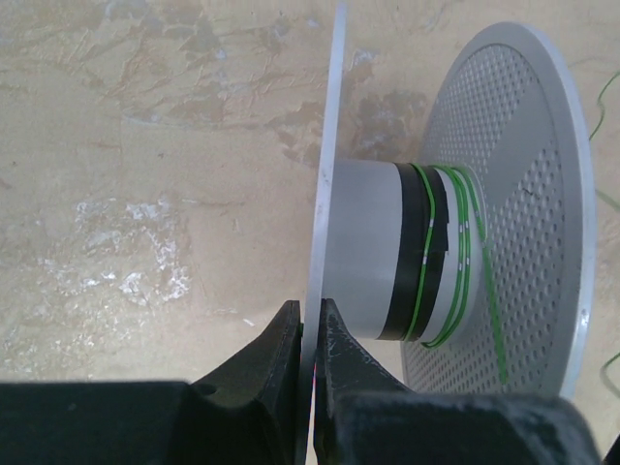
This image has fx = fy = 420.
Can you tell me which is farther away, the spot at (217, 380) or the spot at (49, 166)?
the spot at (49, 166)
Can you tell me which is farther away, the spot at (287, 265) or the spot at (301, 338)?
the spot at (287, 265)
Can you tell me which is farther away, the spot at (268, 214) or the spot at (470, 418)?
the spot at (268, 214)
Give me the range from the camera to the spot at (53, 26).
30.2 centimeters
